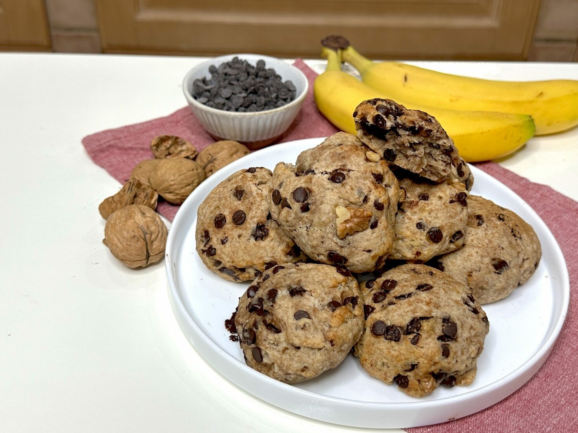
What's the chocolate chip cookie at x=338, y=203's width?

~7.3 centimeters

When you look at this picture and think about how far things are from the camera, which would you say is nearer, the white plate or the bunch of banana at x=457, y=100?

the white plate

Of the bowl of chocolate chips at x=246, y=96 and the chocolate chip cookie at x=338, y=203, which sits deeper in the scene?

the bowl of chocolate chips

